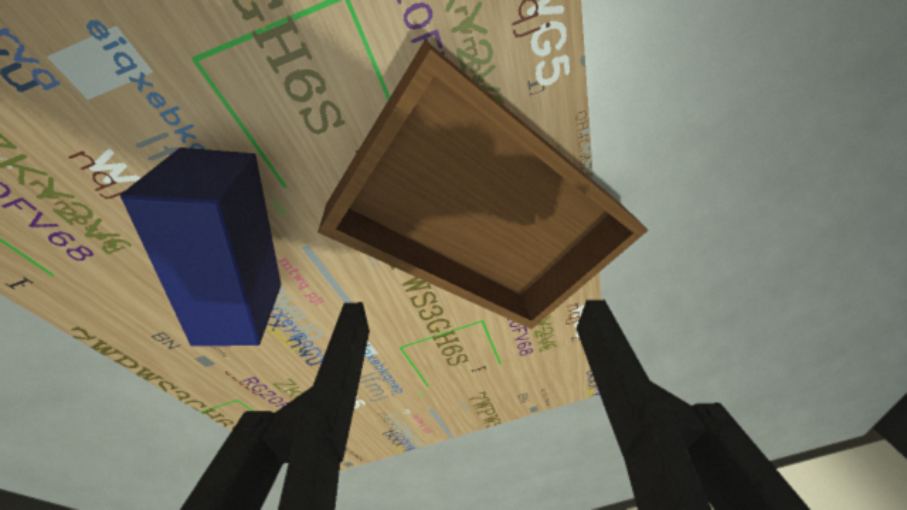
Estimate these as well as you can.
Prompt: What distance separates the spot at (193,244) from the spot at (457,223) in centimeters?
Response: 10

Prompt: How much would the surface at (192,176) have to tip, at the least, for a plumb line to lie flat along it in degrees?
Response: 0

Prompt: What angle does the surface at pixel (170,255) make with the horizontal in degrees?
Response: 0

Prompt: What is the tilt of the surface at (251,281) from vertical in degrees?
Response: 0

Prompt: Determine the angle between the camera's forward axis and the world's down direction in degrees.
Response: 39

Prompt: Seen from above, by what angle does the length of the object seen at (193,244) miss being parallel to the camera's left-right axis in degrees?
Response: 82

